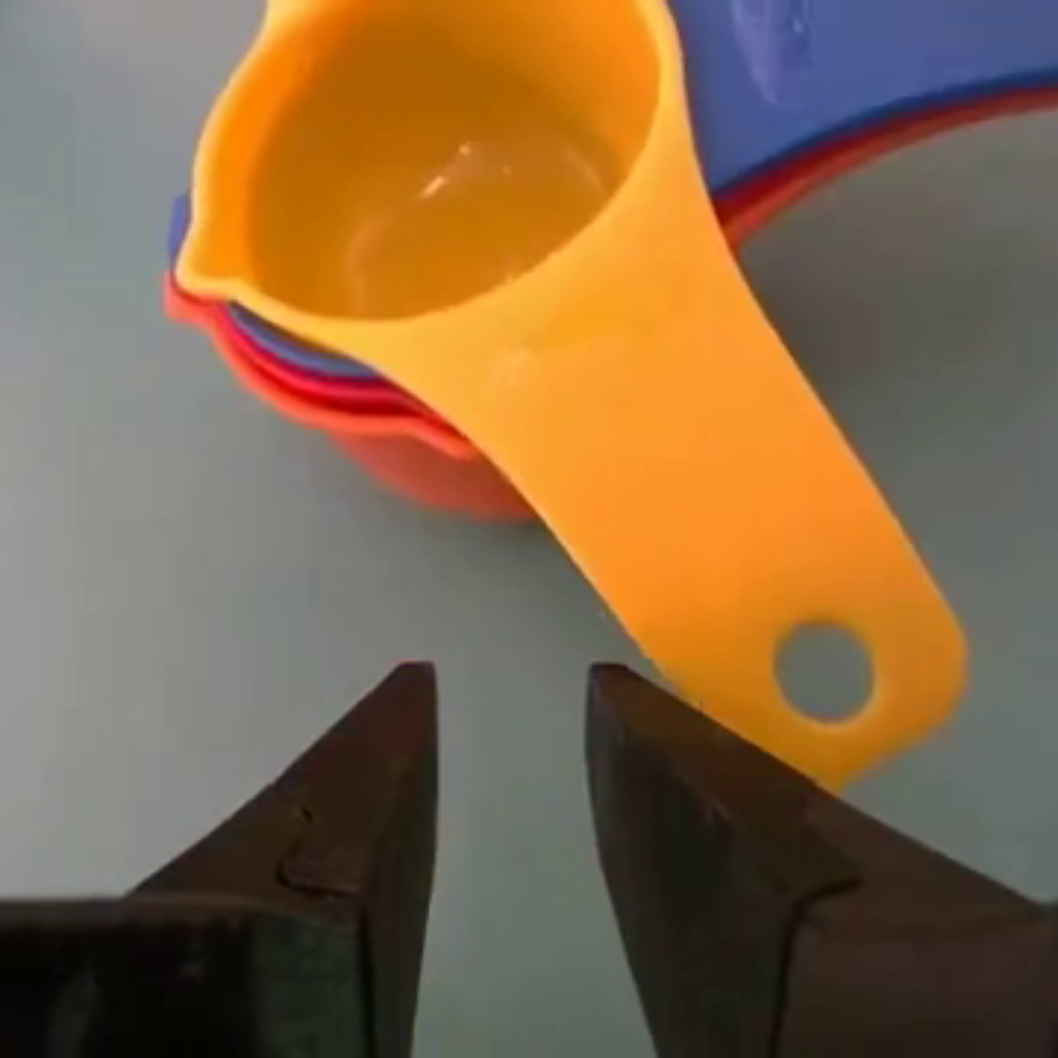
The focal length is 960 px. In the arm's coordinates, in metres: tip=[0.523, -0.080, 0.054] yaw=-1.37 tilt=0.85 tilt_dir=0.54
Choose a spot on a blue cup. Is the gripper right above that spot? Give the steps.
Blue cup: at (1006, 86)
Spot straight below the gripper: (606, 786)
Error right in the picture ≈ 0.066 m
Error up in the picture ≈ 0.069 m
Picture right, in the arm's axes = (cos(yaw), sin(yaw)) = (cos(-1.37), sin(-1.37)) = (0.199, -0.980)
Picture up, in the arm's axes = (-sin(yaw), cos(yaw)) = (0.980, 0.199)
Move = error right × picture right + error up × picture up = 0.066 × (0.199, -0.980) + 0.069 × (0.980, 0.199) = (0.081, -0.051) m
New position = tip + move = (0.523, -0.080) + (0.081, -0.051) = (0.604, -0.131) m
Length of the move = √(0.081² + (-0.051)²) = 0.096 m
Lined up (within 0.02 m)? 0.096 ≥ 0.02, so no
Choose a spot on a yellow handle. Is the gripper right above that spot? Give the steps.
Yellow handle: at (827, 674)
Spot straight below the gripper: (606, 786)
Error right in the picture ≈ 0.037 m
Error up in the picture ≈ 0.014 m
Picture right, in the arm's axes = (cos(yaw), sin(yaw)) = (cos(-1.37), sin(-1.37)) = (0.199, -0.980)
Picture up, in the arm's axes = (-sin(yaw), cos(yaw)) = (0.980, 0.199)
Move = error right × picture right + error up × picture up = 0.037 × (0.199, -0.980) + 0.014 × (0.980, 0.199) = (0.021, -0.033) m
New position = tip + move = (0.523, -0.080) + (0.021, -0.033) = (0.544, -0.113) m
Length of the move = √(0.021² + (-0.033)²) = 0.039 m
Lined up (within 0.02 m)? 0.039 ≥ 0.02, so no
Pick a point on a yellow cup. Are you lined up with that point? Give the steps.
Yellow cup: at (448, 204)
Spot straight below the gripper: (606, 786)
Error right in the picture ≈ -0.012 m
Error up in the picture ≈ 0.094 m
Picture right, in the arm's axes = (cos(yaw), sin(yaw)) = (cos(-1.37), sin(-1.37)) = (0.199, -0.980)
Picture up, in the arm's axes = (-sin(yaw), cos(yaw)) = (0.980, 0.199)
Move = error right × picture right + error up × picture up = -0.012 × (0.199, -0.980) + 0.094 × (0.980, 0.199) = (0.090, 0.030) m
New position = tip + move = (0.523, -0.080) + (0.090, 0.030) = (0.613, -0.050) m
Length of the move = √(0.090² + 0.030²) = 0.095 m
Lined up (within 0.02 m)? 0.095 ≥ 0.02, so no
